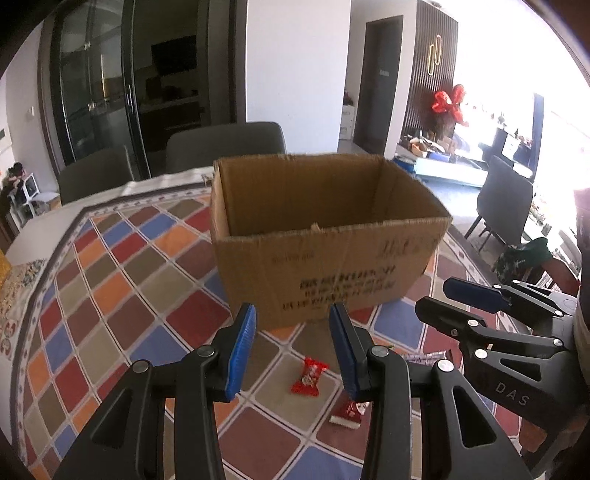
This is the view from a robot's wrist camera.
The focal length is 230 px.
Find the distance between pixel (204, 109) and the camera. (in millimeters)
Approx. 1264 mm.
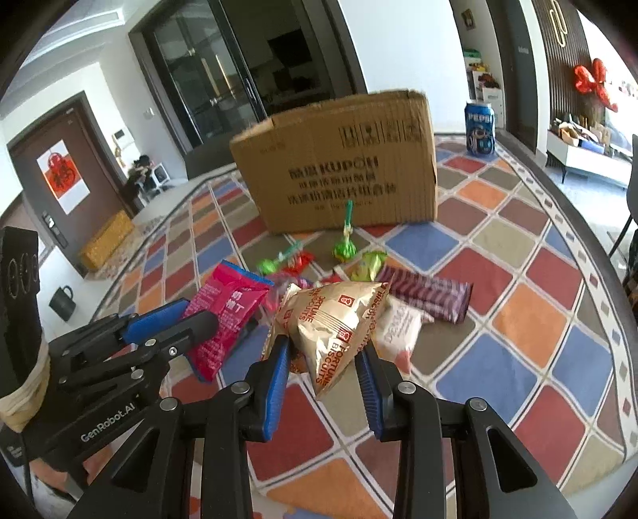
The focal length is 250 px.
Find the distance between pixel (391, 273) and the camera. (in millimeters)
Approx. 237 mm.
